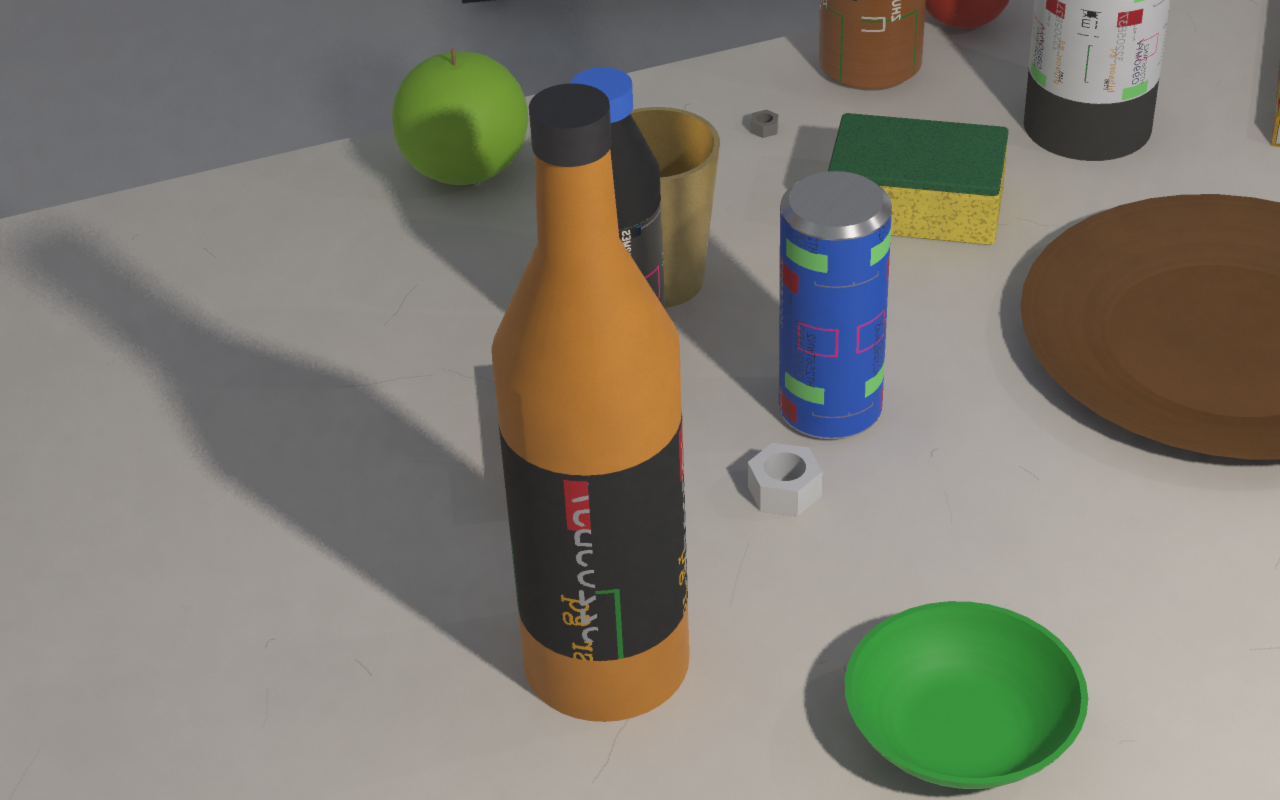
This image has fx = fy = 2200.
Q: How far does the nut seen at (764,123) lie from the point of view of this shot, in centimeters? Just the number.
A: 132
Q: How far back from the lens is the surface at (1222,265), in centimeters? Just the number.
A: 120
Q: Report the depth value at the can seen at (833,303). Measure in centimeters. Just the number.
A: 105
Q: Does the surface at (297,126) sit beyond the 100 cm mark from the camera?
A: Yes
